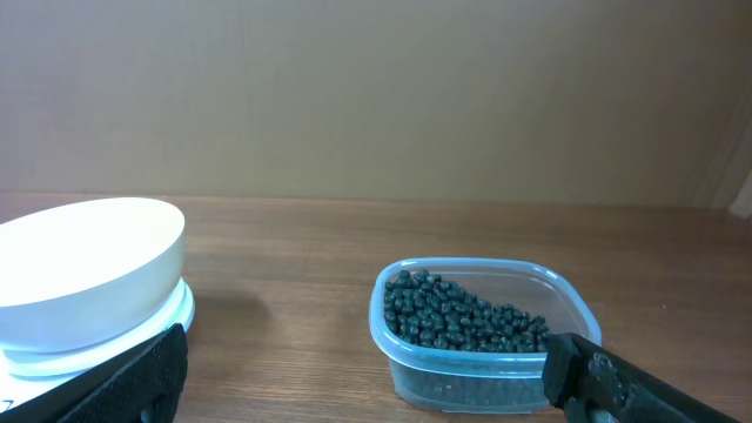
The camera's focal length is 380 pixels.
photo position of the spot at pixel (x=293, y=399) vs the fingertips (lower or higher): Lower.
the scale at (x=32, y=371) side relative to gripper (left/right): Left.
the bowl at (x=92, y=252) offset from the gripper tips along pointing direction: 25.0 cm.
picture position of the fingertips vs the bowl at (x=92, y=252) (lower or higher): Lower.
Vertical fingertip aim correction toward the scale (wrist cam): Down.
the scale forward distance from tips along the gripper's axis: 12.9 cm.
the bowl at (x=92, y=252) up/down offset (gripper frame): 12.2 cm down.
